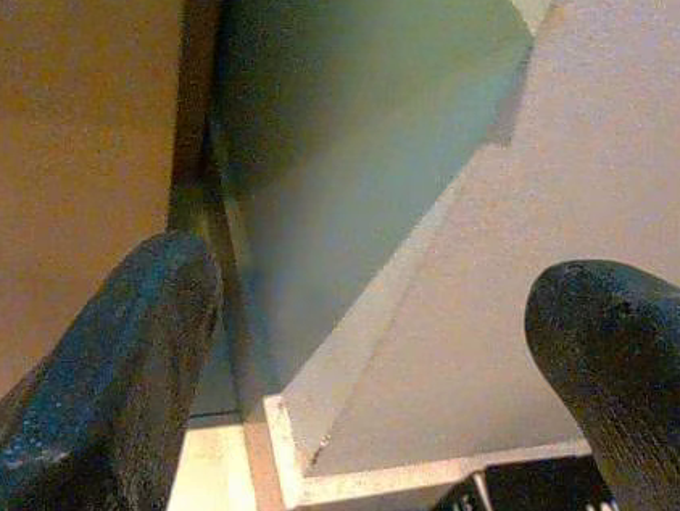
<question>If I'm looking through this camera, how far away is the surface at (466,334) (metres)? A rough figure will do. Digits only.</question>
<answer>0.39</answer>
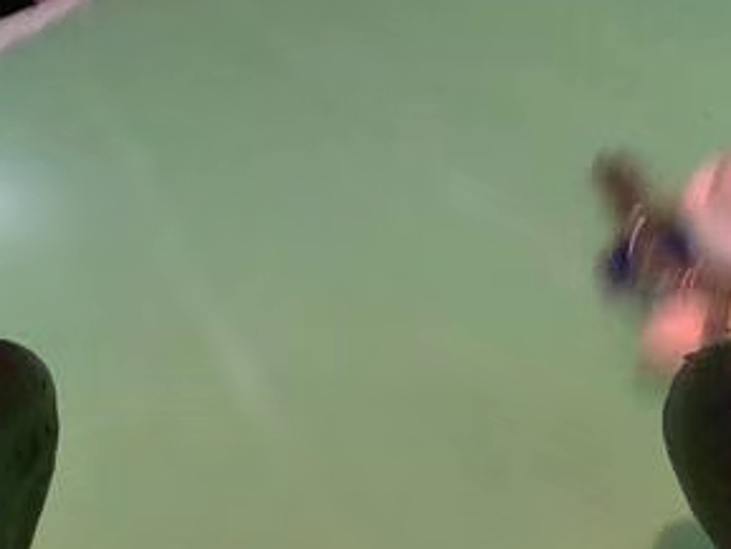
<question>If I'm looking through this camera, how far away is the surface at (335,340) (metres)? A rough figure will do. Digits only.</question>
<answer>0.20</answer>
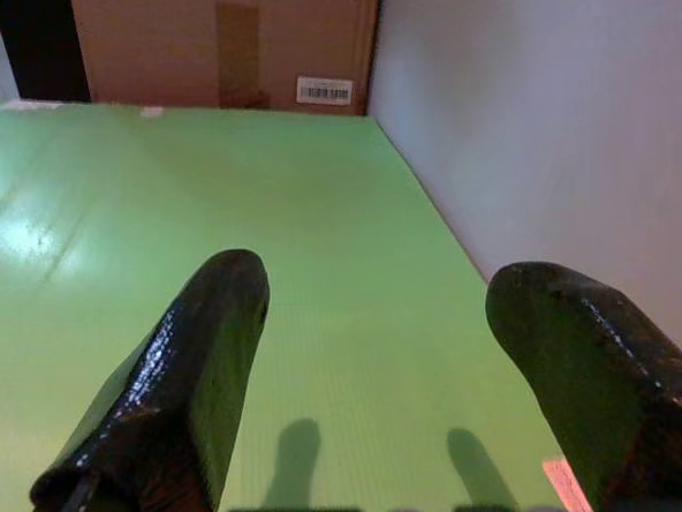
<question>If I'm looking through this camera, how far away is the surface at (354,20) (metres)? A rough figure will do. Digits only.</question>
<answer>0.55</answer>
